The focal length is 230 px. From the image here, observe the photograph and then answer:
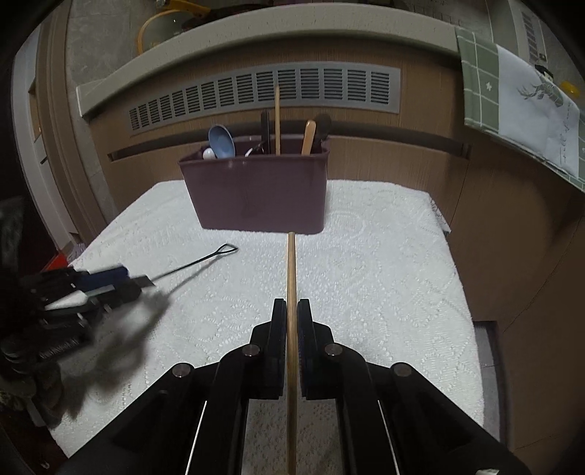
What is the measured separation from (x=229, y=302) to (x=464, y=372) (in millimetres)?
234

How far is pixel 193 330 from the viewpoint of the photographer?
0.19m

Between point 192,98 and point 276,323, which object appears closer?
point 276,323

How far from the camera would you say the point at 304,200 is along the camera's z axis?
25.2cm

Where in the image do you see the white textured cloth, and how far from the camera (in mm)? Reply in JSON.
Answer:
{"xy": [384, 255], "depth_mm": 245}

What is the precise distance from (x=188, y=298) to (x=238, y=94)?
1.114ft

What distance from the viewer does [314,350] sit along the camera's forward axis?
0.08 metres

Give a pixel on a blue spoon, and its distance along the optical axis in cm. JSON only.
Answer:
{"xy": [221, 140], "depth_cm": 28.5}

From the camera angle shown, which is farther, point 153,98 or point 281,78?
point 153,98

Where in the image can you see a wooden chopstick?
(291, 270)

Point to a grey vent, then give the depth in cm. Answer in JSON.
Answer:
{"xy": [263, 95], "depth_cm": 31.7}

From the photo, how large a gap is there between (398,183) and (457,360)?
31.7 cm

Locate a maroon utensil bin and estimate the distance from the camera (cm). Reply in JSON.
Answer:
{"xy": [255, 190], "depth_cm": 25.2}

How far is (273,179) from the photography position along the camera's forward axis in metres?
0.24

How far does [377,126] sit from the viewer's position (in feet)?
1.04

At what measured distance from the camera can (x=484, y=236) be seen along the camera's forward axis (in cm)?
36.8

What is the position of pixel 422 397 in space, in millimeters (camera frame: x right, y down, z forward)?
(42, 48, 51)

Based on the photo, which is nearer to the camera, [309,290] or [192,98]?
[309,290]

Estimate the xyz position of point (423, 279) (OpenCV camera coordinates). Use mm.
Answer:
(143, 34, 211)

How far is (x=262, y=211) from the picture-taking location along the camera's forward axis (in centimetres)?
27.1

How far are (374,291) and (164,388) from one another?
198mm

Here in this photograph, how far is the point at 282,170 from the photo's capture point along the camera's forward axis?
22.9 cm
